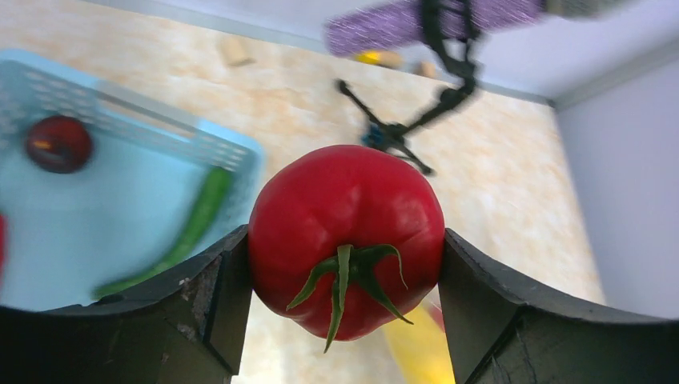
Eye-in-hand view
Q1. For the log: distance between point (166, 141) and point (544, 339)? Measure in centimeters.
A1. ~35.0 cm

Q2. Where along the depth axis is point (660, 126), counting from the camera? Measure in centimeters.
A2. ~67.2 cm

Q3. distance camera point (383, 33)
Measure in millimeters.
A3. ~298 mm

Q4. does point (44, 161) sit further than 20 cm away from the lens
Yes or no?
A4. yes

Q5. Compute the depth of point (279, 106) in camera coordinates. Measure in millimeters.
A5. ~449 mm

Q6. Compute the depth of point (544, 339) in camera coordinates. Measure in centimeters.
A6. ~6.3 cm

